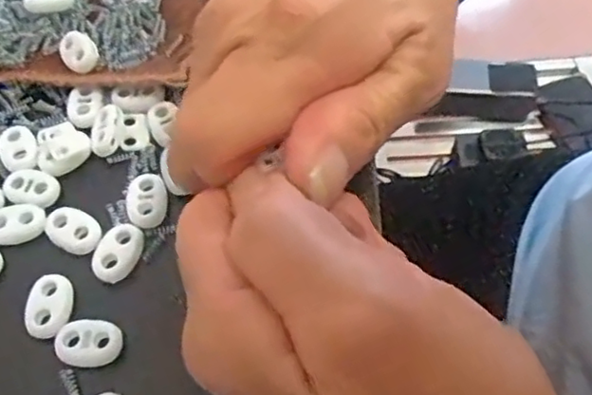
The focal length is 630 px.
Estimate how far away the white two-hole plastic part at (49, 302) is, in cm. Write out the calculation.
Edges: (49, 274), (49, 339)
Physical size ≈ 2.3 cm
Apparent size = 339 - 274 = 65 px
Depth = focal length * physical size / apparent size = 630 * 2.3 / 65 = 22.3 cm
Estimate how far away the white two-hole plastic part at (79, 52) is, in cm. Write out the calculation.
Edges: (78, 31), (78, 73)
Physical size ≈ 1.9 cm
Apparent size = 73 - 31 = 42 px
Depth = focal length * physical size / apparent size = 630 * 1.9 / 42 = 28.5 cm
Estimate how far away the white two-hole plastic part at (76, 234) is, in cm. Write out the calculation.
Edges: (47, 216), (97, 244)
Physical size ≈ 2.1 cm
Apparent size = sqrt((97 - 47)^2 + (244 - 216)^2) = 57 px
Depth = focal length * physical size / apparent size = 630 * 2.1 / 57 = 23.2 cm
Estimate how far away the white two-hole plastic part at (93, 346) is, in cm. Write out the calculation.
Edges: (53, 343), (123, 343)
Physical size ≈ 2.4 cm
Apparent size = 123 - 53 = 70 px
Depth = focal length * physical size / apparent size = 630 * 2.4 / 70 = 21.6 cm
